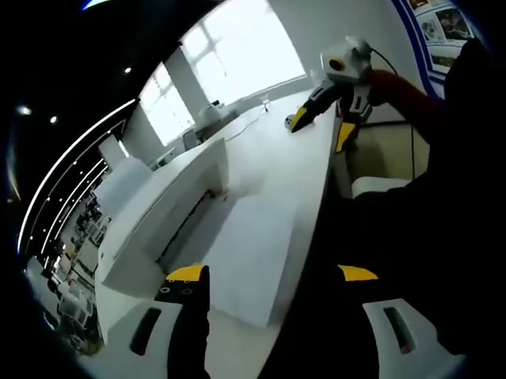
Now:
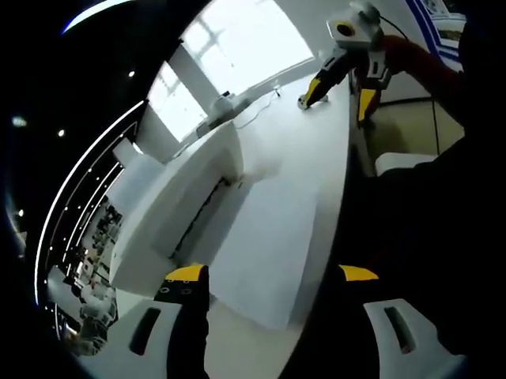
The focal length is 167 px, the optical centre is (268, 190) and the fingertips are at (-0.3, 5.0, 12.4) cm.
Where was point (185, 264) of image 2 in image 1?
[172, 267]
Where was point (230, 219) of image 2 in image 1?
[216, 230]
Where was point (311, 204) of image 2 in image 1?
[290, 221]
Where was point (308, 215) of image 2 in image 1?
[287, 229]
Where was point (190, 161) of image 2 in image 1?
[183, 173]
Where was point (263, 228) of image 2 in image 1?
[246, 240]
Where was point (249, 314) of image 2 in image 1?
[236, 313]
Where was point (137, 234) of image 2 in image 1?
[131, 237]
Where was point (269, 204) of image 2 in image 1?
[253, 219]
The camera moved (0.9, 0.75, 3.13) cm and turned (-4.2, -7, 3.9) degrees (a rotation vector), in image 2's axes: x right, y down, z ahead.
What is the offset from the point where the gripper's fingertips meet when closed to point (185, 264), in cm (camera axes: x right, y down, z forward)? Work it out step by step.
Match in image 1: (172, 267)
Lens distortion: too large to triangulate
Depth by eye ≈ 28.0 cm
Right of the camera ≈ -16.5 cm
Down from the camera ≈ 14.7 cm
From the fingertips = (right, down, depth) − fingertips = (-16.5, 14.7, 28.0) − (-0.3, 5.0, 12.4) = (-16.2, 9.7, 15.6) cm
Between the fingers? no
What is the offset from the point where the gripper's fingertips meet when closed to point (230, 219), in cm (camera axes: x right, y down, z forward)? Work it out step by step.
Match in image 1: (216, 230)
Lens distortion: too large to triangulate
Depth by eye ≈ 29.7 cm
Right of the camera ≈ -6.9 cm
Down from the camera ≈ 5.4 cm
From the fingertips = (right, down, depth) − fingertips = (-6.9, 5.4, 29.7) − (-0.3, 5.0, 12.4) = (-6.6, 0.4, 17.3) cm
Between the fingers? no
